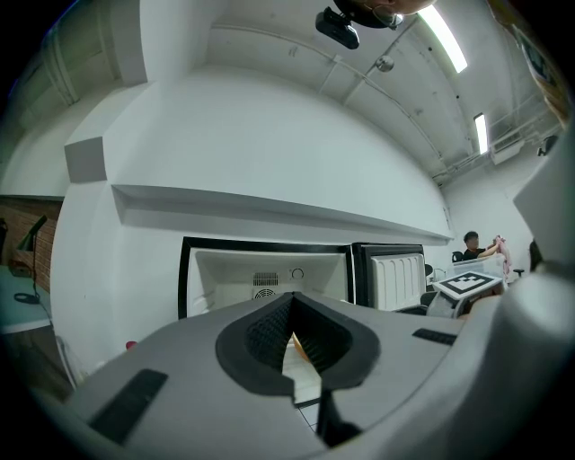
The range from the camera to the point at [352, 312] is 6.6 centimeters.
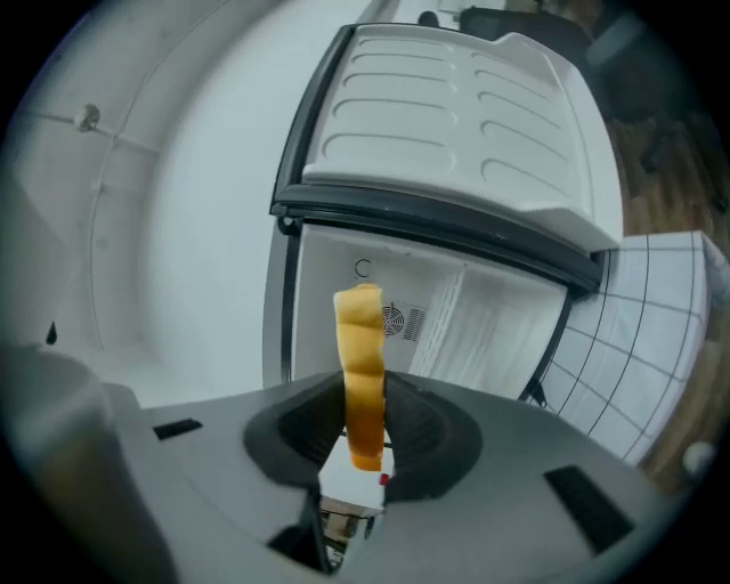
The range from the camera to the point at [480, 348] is 37.0 centimeters.
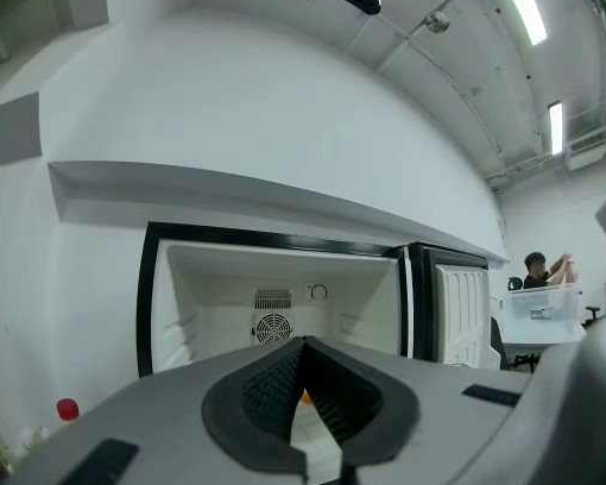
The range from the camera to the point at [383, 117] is 95.6 centimeters.
